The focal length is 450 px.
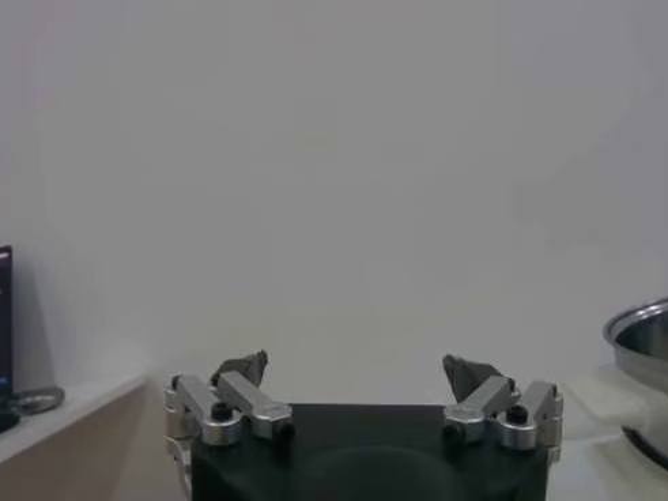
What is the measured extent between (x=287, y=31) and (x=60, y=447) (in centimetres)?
78.5

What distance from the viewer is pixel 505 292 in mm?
634

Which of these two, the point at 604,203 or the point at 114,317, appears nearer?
the point at 604,203

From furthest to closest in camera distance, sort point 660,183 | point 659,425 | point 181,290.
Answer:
1. point 181,290
2. point 660,183
3. point 659,425

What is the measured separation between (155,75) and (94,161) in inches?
6.82

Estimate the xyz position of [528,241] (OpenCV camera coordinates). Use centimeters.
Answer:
(27.4, -1.2, 62.5)

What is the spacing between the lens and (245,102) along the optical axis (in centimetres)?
69.0

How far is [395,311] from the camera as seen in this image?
2.174 feet

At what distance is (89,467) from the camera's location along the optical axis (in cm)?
76.5

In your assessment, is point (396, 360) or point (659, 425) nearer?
point (659, 425)

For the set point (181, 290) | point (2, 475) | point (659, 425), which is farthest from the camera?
point (2, 475)

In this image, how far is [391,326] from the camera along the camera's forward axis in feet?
2.181

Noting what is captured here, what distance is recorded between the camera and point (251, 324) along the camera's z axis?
2.305 feet

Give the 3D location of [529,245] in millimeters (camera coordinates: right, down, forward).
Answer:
(276, -7, 625)

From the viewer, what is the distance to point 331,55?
665 millimetres

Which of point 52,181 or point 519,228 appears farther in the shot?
point 52,181

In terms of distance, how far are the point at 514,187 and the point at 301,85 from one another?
1.137 feet

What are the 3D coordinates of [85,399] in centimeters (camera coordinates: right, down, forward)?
(-34.7, 20.8, 62.3)

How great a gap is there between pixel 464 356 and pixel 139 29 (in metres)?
0.717

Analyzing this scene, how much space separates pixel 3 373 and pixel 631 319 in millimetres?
878

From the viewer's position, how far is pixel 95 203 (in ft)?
2.426

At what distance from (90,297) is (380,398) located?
19.82 inches

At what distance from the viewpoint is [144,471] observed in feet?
2.458
